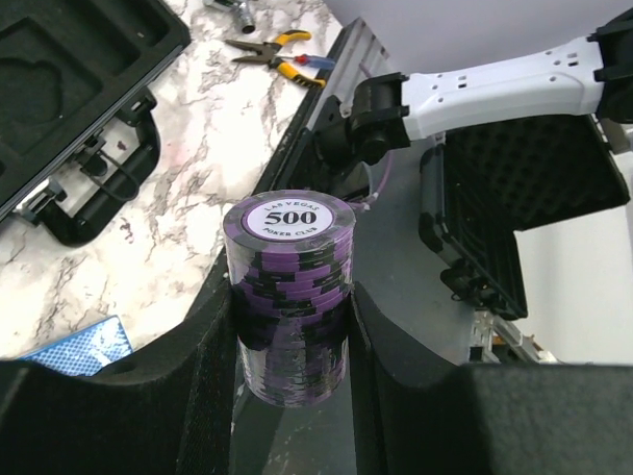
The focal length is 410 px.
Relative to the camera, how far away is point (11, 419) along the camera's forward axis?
37mm

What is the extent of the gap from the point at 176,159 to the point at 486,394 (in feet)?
1.42

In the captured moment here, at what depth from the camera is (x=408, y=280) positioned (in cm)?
66.7

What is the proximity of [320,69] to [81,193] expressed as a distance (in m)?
0.41

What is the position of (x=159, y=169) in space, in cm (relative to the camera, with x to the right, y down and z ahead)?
(-15.8, -6.9, 40.9)

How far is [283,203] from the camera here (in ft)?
0.43

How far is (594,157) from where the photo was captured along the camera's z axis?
733 millimetres

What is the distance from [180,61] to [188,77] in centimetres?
1.9

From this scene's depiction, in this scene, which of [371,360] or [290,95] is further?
[290,95]

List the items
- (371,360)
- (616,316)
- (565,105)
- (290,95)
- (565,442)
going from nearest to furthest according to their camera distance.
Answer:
(565,442)
(371,360)
(565,105)
(290,95)
(616,316)

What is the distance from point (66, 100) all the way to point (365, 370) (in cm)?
34.3

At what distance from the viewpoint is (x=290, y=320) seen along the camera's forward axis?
11.9cm

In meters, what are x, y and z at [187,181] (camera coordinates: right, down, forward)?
(-0.136, -0.059, 0.429)

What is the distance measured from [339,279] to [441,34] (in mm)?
724

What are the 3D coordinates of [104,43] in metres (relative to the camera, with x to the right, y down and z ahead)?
(-0.188, -0.172, 0.357)

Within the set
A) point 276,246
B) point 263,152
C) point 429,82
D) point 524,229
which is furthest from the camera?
point 524,229

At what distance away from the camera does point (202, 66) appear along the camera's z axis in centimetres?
47.2

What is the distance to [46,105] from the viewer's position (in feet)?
1.04

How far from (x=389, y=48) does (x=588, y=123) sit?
1.206 ft

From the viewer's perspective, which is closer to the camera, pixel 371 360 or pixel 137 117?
pixel 371 360

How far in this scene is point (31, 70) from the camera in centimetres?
31.3

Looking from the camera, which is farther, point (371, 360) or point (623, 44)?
point (623, 44)

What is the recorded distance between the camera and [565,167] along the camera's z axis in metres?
0.77
